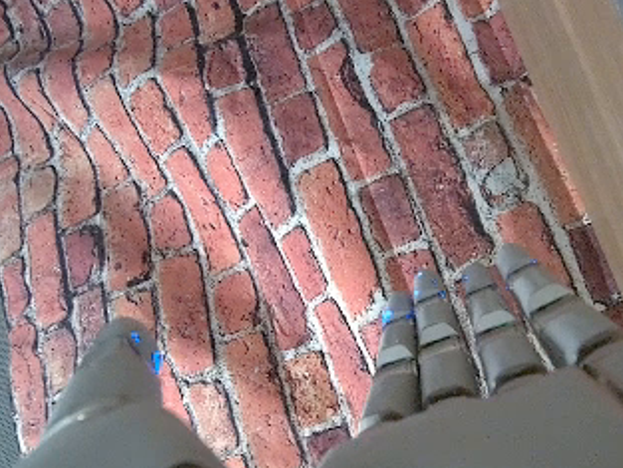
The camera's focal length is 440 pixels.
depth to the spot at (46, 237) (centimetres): 78
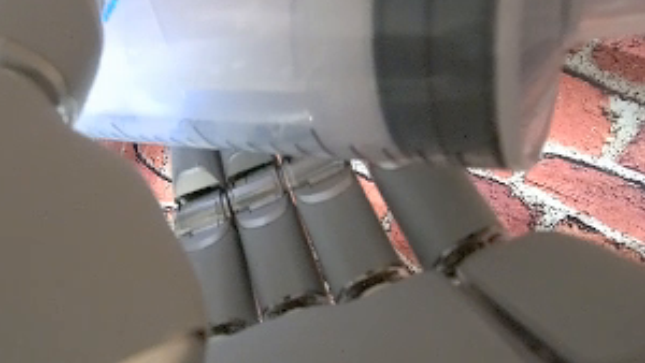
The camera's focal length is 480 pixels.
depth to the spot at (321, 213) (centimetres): 12
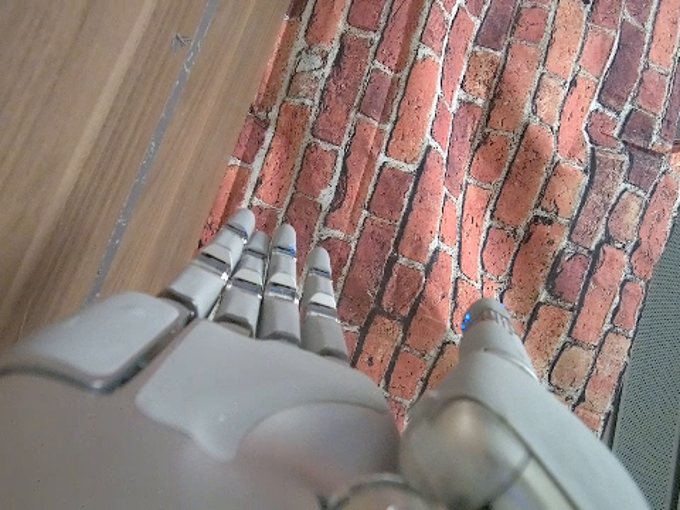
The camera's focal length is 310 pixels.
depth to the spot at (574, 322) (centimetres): 66
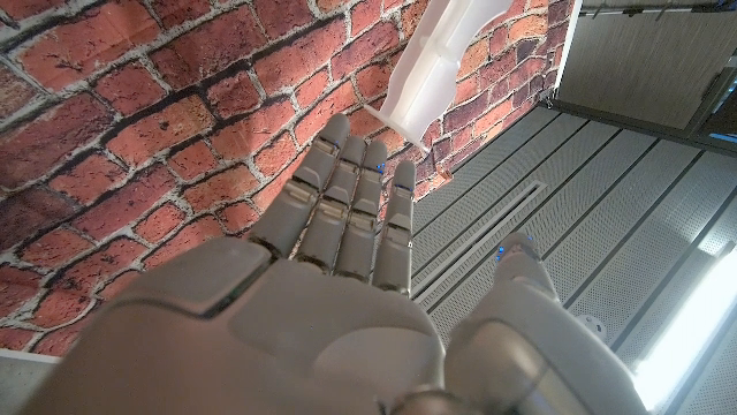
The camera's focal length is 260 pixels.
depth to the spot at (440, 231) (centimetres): 160
